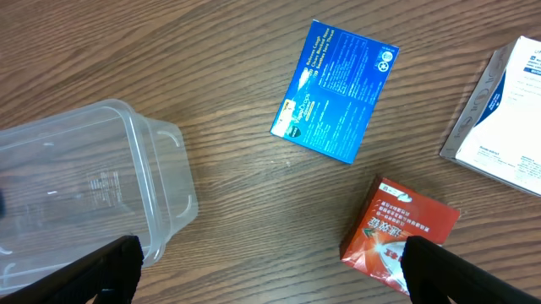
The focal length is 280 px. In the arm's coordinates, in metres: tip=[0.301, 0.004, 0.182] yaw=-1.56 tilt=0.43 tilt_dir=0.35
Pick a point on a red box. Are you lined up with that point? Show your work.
Red box: at (404, 214)
Going straight down, the gripper lands at: (297, 179)
Error right in the image ~ 0.096 m
Error up in the image ~ -0.026 m
Image right, in the arm's axes = (cos(yaw), sin(yaw)) = (cos(-1.56), sin(-1.56)) = (0.011, -1.000)
Image up, in the arm's axes = (-sin(yaw), cos(yaw)) = (1.000, 0.011)
Move = error right * image right + error up * image up = 0.096 * (0.011, -1.000) + (-0.026) * (1.000, 0.011) = (-0.025, -0.096) m
Goal = tip + move = (0.301, 0.004) + (-0.025, -0.096) = (0.276, -0.092) m
Length of the move = sqrt((-0.025)**2 + (-0.096)**2) = 0.099 m
Lined up (within 0.02 m)? 0.099 >= 0.02, so no
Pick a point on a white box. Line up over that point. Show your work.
White box: at (493, 143)
Going straight down, the gripper lands at: (297, 179)
Error right in the image ~ 0.161 m
Error up in the image ~ 0.037 m
Image right, in the arm's axes = (cos(yaw), sin(yaw)) = (cos(-1.56), sin(-1.56)) = (0.011, -1.000)
Image up, in the arm's axes = (-sin(yaw), cos(yaw)) = (1.000, 0.011)
Move = error right * image right + error up * image up = 0.161 * (0.011, -1.000) + 0.037 * (1.000, 0.011) = (0.039, -0.161) m
Goal = tip + move = (0.301, 0.004) + (0.039, -0.161) = (0.340, -0.157) m
Length of the move = sqrt(0.039**2 + (-0.161)**2) = 0.166 m
Lined up before moving (within 0.02 m)? 0.166 >= 0.02, so no
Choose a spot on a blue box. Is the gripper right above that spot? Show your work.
Blue box: at (347, 62)
Going straight down, the gripper lands at: (297, 179)
Error right in the image ~ 0.046 m
Error up in the image ~ 0.111 m
Image right, in the arm's axes = (cos(yaw), sin(yaw)) = (cos(-1.56), sin(-1.56)) = (0.011, -1.000)
Image up, in the arm's axes = (-sin(yaw), cos(yaw)) = (1.000, 0.011)
Move = error right * image right + error up * image up = 0.046 * (0.011, -1.000) + 0.111 * (1.000, 0.011) = (0.112, -0.045) m
Goal = tip + move = (0.301, 0.004) + (0.112, -0.045) = (0.413, -0.041) m
Length of the move = sqrt(0.112**2 + (-0.045)**2) = 0.121 m
Lined up (within 0.02 m)? 0.121 >= 0.02, so no
